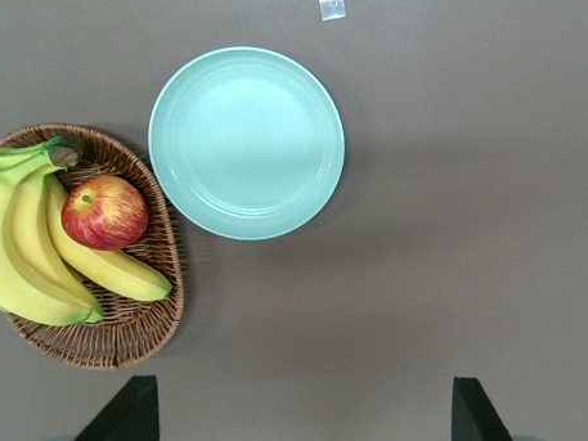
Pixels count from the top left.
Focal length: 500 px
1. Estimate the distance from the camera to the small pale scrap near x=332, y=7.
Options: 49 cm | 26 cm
49 cm
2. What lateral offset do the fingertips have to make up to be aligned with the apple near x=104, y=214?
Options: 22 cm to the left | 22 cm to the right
22 cm to the left
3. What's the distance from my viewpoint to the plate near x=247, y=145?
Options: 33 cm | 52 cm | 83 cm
52 cm
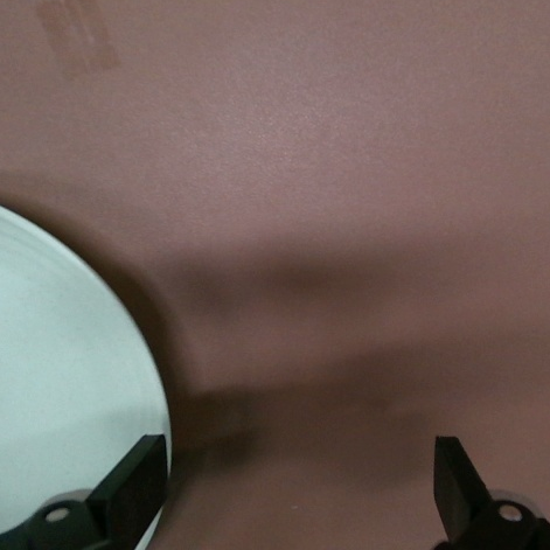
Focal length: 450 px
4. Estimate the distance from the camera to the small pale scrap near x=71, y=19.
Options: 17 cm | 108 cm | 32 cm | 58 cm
17 cm
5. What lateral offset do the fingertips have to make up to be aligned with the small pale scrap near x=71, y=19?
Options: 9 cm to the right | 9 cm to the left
9 cm to the left
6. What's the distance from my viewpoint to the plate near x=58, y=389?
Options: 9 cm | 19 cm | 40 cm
19 cm
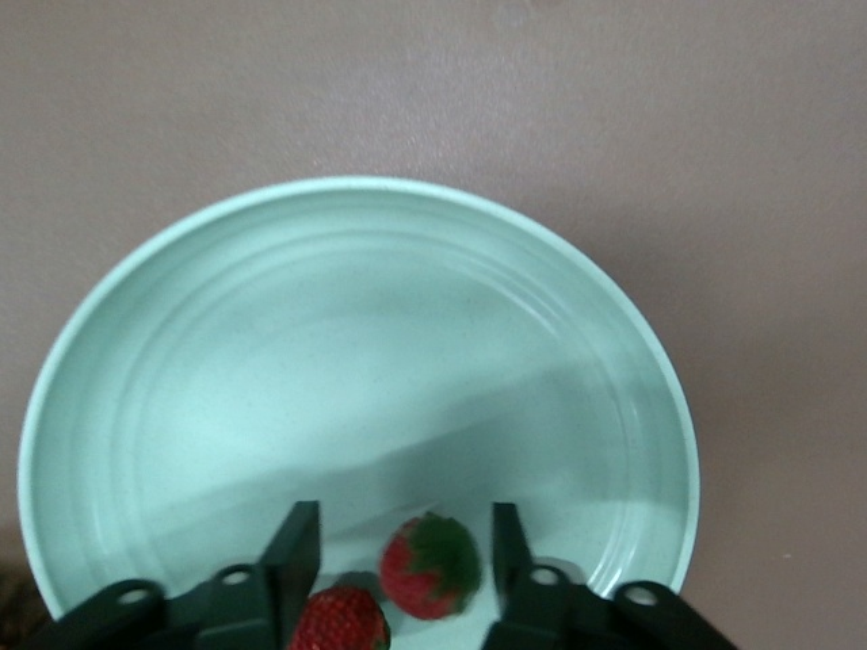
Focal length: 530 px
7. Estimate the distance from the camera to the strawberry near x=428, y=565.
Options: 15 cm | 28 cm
15 cm
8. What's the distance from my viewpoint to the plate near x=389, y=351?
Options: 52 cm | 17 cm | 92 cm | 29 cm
17 cm
